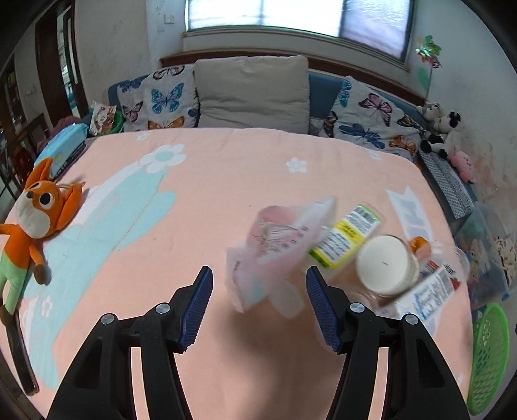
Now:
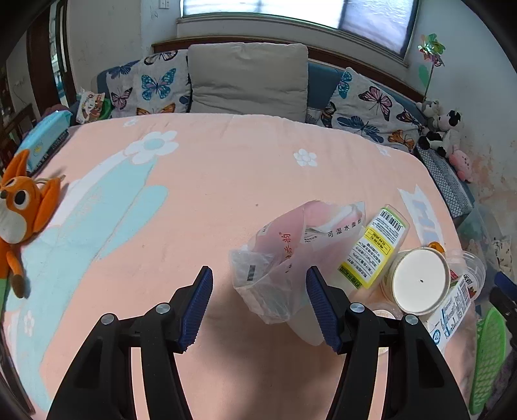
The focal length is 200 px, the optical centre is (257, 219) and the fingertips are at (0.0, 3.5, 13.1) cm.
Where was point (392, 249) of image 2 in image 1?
[362, 238]
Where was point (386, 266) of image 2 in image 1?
[356, 253]
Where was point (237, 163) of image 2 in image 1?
[235, 172]
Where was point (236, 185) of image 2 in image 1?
[234, 190]
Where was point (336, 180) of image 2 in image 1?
[323, 184]
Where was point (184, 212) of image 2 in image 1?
[190, 212]
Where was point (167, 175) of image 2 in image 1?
[176, 183]
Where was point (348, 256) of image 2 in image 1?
[318, 243]
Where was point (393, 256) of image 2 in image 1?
[364, 245]
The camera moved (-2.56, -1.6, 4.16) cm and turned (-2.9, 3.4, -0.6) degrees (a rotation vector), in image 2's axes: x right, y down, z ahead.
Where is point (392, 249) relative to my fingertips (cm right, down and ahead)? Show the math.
Match in image 1: (362, 238)
Lens distortion: too large to triangulate
Depth ~ 15.3 cm
Right of the camera ~ 12.4 cm
Down from the camera ~ 2.7 cm
From the fingertips = (right, down, depth) - fingertips = (12.4, 2.7, 15.3) - (0.0, 3.5, 13.1) = (12.4, -0.8, 2.2) cm
Between the fingers? no
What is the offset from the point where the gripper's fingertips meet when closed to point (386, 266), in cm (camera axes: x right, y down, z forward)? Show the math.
Match in image 1: (356, 253)
Lens distortion: too large to triangulate
Depth ~ 14.4 cm
Right of the camera ~ 11.2 cm
Down from the camera ~ 4.1 cm
From the fingertips = (right, down, depth) - fingertips = (11.2, 4.1, 14.4) - (0.0, 3.5, 13.1) = (11.2, 0.6, 1.3) cm
Between the fingers? no
